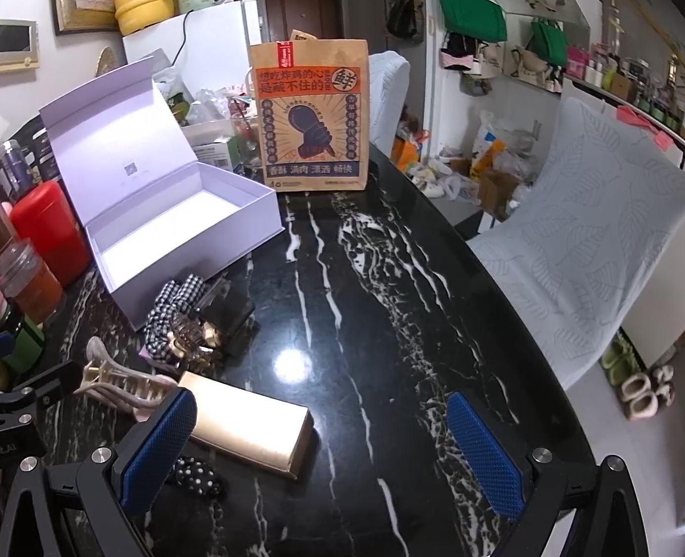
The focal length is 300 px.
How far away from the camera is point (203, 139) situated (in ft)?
1.60

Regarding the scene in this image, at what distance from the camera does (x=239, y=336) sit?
26.7cm

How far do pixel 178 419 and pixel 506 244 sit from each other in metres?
0.86

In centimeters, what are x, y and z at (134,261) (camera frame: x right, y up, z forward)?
(-28.6, 2.8, 35.0)

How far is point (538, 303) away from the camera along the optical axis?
0.63 m

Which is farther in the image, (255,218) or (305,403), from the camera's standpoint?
(255,218)

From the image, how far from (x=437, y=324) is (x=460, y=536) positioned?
187 millimetres

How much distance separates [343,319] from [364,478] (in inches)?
5.65

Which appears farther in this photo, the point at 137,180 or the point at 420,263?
the point at 137,180

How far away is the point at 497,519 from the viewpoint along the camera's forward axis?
144 millimetres

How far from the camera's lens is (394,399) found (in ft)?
0.73

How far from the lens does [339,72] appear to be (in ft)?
1.08

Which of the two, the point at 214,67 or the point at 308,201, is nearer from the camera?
the point at 308,201

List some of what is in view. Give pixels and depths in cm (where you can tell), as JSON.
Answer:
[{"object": "gold box", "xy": [249, 424], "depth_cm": 17.0}, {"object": "padded chair", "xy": [590, 254]}]

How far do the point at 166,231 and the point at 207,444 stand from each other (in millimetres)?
342

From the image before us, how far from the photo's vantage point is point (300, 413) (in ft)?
0.58

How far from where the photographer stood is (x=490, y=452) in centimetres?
7.2

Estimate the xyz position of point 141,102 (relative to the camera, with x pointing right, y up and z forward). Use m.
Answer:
(-0.347, 0.325, 0.387)
